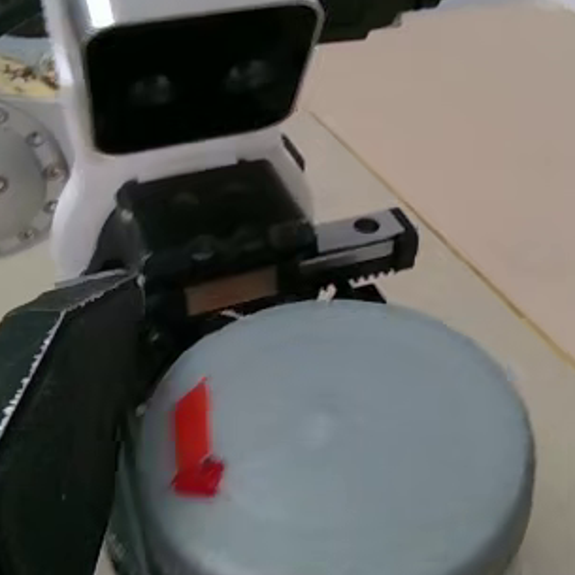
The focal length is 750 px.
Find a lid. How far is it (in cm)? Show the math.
Location: (370, 432)
Endpoints: (142, 433), (532, 478)
Size in pixels = √((532 - 142)² + (478 - 433)²) = 393 px
Actual size ≈ 4.7 cm
Depth = focal length × actual size / size in pixels = 750 × 4.7 / 393 = 9.0 cm
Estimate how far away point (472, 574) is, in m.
0.08
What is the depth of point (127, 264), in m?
0.14
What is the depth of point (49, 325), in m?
0.07
